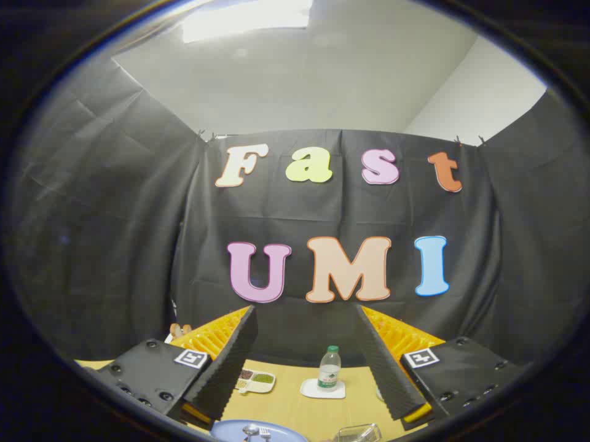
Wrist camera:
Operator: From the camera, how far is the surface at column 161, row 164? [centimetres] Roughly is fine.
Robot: approximately 95 cm
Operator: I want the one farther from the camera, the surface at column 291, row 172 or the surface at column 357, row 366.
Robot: the surface at column 291, row 172
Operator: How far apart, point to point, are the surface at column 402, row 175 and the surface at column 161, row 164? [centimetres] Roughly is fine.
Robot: approximately 133 cm
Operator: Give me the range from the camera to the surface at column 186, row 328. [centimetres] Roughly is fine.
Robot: approximately 48 cm
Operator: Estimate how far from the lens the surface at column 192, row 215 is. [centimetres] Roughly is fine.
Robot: approximately 102 cm
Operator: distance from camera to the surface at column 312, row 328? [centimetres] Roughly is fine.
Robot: approximately 71 cm
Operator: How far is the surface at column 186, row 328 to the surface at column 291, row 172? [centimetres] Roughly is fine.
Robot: approximately 95 cm
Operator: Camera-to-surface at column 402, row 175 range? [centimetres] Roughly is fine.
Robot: approximately 90 cm
